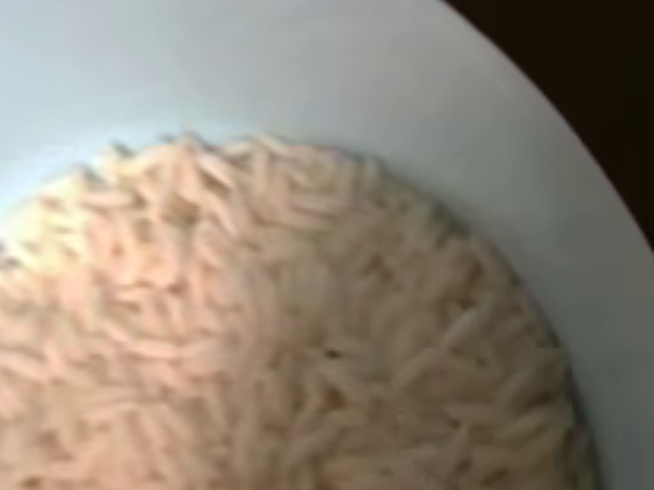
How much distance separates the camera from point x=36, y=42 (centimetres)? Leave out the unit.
10.9

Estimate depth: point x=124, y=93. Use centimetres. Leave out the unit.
11.5

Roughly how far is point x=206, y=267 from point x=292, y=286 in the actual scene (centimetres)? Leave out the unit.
1.0

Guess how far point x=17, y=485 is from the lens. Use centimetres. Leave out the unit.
12.2

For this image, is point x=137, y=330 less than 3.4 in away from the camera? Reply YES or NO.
NO.

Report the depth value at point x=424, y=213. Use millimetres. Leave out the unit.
111

